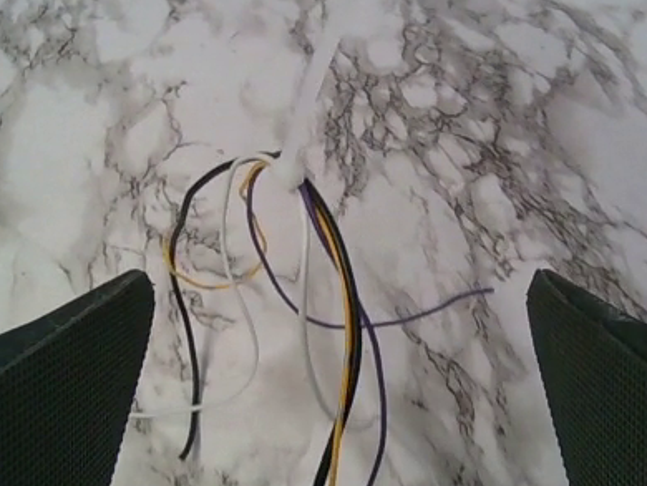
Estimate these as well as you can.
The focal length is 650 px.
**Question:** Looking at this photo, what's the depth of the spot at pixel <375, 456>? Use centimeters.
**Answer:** 27.3 cm

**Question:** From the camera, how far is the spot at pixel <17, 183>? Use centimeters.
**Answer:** 35.3 cm

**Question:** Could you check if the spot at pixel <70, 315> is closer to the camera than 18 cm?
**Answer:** yes

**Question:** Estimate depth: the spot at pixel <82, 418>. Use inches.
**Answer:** 4.6 in

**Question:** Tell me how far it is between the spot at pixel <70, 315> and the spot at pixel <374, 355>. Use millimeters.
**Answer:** 198 mm

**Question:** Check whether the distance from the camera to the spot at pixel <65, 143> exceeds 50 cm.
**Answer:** no

